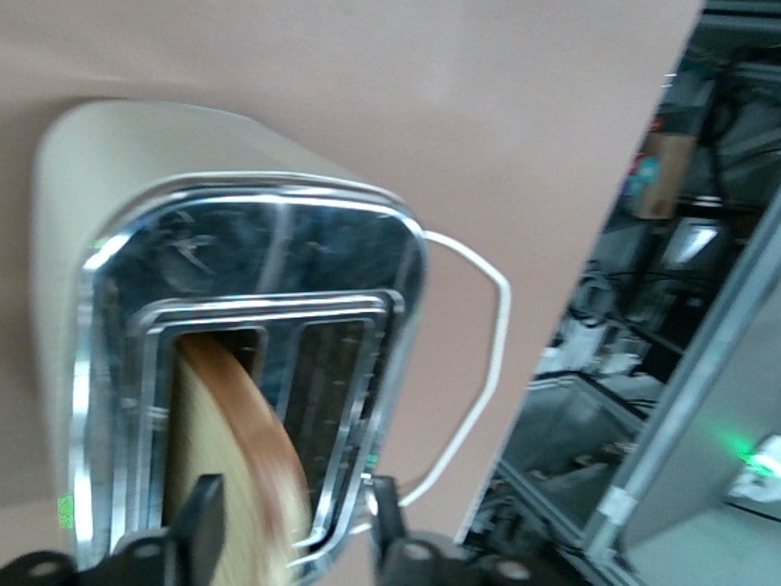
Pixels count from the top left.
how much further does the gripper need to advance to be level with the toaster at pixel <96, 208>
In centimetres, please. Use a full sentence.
Along where the gripper points, the separation between its tips and the toaster at pixel <96, 208> is 3.4 cm.
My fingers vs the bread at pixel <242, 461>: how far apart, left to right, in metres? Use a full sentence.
The left/right displacement of the bread at pixel <242, 461> relative to the tool tip is 0.021 m left.
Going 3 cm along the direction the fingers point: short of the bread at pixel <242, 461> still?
No
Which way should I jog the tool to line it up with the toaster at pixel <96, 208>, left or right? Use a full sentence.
Relative to the end effector, the toaster at pixel <96, 208> falls on the left.
